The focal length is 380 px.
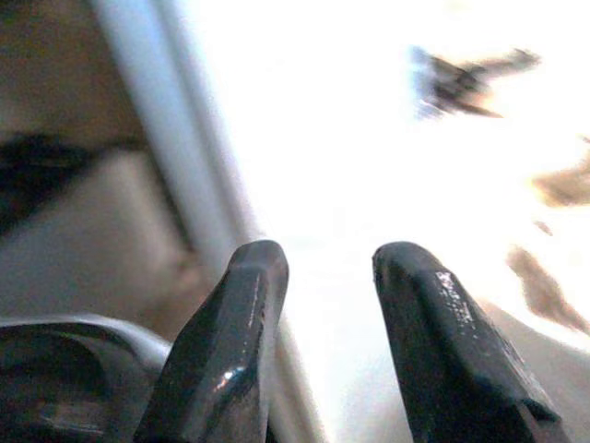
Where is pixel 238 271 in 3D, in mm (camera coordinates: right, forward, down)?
(-13, 78, 10)

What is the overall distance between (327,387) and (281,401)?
0.182 feet

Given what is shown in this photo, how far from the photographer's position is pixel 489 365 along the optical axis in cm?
5.6

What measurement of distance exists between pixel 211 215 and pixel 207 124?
7.7 cm

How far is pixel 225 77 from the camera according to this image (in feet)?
0.837

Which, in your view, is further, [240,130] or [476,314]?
[240,130]

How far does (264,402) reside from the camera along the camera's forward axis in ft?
0.220

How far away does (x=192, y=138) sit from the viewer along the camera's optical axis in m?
0.267

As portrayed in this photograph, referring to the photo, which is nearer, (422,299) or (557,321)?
(422,299)

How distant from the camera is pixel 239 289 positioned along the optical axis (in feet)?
0.235

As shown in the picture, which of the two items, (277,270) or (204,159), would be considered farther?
(204,159)

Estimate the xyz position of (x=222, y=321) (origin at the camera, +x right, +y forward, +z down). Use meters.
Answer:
(-0.013, 0.065, 0.017)

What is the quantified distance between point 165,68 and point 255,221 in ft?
0.420

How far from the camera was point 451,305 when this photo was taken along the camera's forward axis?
6.6 centimetres

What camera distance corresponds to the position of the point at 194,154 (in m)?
0.274

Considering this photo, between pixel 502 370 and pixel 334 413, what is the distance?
426 millimetres

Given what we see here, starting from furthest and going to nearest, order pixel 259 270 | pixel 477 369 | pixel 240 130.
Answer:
pixel 240 130, pixel 259 270, pixel 477 369

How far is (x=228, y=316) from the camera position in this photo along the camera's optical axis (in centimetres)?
6.6

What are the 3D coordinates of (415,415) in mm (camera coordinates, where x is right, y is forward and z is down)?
(22, 72, 37)

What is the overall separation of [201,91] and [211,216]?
10.0 centimetres

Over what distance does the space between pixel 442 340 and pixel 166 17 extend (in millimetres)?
245

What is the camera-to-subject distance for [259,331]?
0.208 feet

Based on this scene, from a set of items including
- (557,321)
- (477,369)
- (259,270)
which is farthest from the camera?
(557,321)
